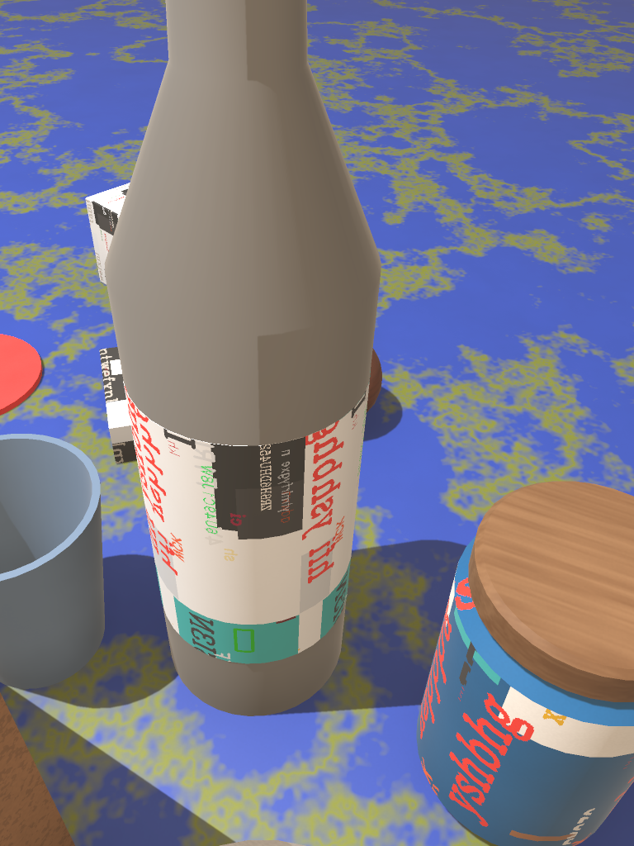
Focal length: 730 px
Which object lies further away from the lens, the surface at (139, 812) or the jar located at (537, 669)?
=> The surface at (139, 812)
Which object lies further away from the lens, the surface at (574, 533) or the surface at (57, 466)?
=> The surface at (57, 466)
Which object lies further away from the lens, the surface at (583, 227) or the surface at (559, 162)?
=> The surface at (559, 162)
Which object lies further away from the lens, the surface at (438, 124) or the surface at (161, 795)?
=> The surface at (438, 124)
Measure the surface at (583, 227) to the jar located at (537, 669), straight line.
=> 0.54 meters
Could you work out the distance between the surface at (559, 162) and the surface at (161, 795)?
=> 0.71 meters
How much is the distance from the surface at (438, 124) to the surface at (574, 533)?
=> 0.72 meters
